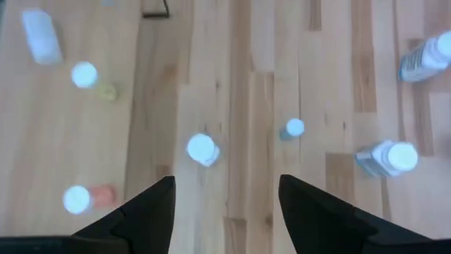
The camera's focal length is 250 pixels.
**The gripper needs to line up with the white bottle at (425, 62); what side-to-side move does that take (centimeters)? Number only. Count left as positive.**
-32.7

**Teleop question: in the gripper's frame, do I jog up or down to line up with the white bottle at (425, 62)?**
up

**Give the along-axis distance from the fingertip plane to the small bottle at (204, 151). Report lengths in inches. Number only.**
9.5

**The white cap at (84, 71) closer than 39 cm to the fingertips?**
Yes

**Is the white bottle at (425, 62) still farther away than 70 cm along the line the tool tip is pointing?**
No

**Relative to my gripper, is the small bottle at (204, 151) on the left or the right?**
left

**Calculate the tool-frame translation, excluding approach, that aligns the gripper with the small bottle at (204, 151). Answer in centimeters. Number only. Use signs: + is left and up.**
1.1, -7.9

